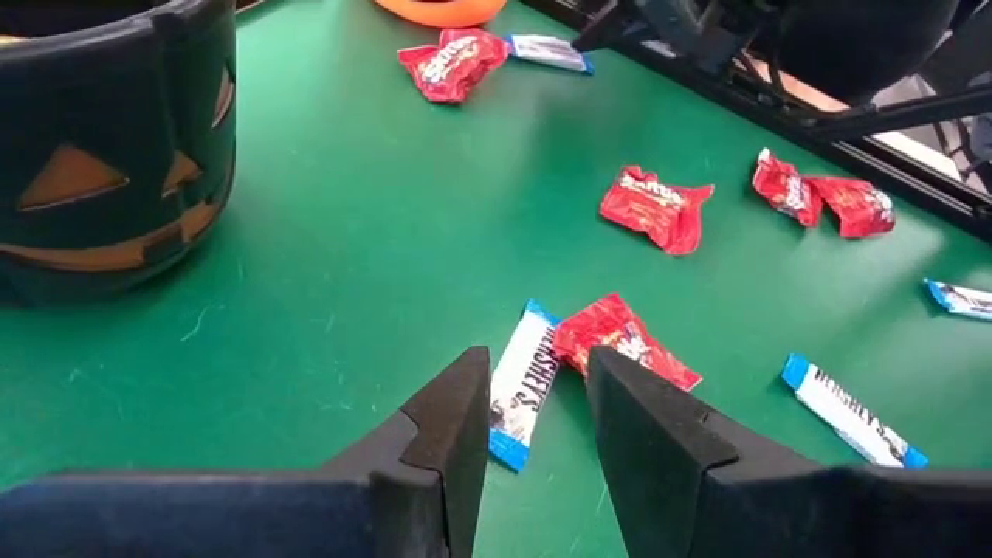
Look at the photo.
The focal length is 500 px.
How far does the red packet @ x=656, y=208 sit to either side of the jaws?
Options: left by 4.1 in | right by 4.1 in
right by 4.1 in
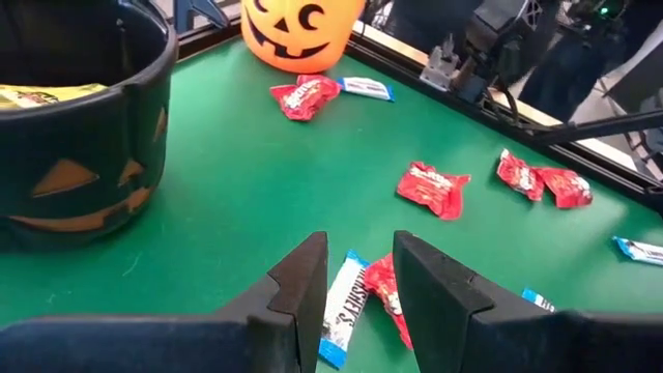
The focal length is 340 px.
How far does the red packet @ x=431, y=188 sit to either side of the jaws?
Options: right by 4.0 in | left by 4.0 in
right by 4.0 in
